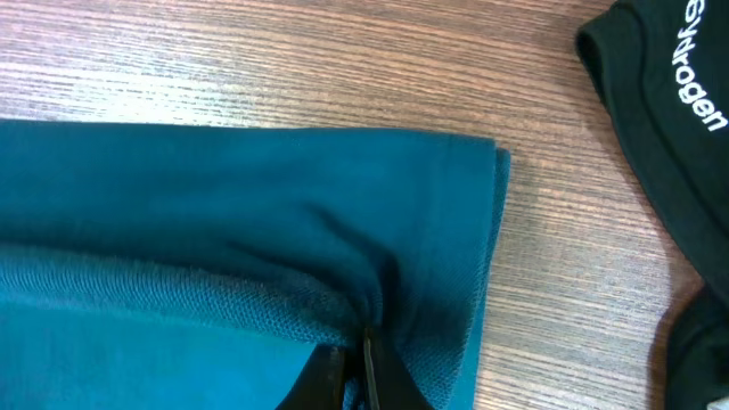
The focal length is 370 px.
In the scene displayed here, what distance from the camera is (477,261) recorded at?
143mm

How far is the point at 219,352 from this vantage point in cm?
16.6

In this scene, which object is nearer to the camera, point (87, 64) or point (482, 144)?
point (482, 144)

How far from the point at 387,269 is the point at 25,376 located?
0.602ft

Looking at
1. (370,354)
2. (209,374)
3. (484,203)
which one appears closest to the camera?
(370,354)

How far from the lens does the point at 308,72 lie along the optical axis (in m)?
0.164

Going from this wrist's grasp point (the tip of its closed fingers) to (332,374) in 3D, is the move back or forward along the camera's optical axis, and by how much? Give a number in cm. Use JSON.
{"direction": "back", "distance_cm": 2.9}

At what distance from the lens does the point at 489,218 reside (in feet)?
0.474

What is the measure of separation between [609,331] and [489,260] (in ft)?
0.195

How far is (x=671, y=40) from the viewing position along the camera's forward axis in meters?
0.136

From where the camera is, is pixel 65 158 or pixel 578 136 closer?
pixel 578 136

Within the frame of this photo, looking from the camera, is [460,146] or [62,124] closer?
[460,146]

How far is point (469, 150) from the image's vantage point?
150 millimetres

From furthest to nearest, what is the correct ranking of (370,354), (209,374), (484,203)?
(209,374)
(484,203)
(370,354)

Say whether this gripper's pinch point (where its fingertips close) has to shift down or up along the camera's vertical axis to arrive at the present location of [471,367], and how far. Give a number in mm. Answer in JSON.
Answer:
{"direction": "down", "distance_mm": 36}

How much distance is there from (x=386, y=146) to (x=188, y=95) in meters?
0.098

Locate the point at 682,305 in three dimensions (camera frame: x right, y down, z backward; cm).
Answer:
(13.1, 4.2, -14.9)

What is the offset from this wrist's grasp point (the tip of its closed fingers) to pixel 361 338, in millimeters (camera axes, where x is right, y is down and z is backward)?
(0, -4, 9)

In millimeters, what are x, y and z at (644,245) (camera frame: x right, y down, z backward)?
(116, 17, -150)

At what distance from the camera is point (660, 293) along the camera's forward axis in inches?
5.90

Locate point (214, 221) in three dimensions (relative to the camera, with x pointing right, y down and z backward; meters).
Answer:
(-0.065, 0.008, -0.163)

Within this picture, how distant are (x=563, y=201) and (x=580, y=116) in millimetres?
35

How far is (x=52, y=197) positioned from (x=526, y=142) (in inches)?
8.52

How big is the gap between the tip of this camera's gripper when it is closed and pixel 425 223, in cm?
6.6

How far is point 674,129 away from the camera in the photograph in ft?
0.459

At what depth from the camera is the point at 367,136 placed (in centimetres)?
15.7

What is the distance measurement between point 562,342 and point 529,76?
11.3 centimetres
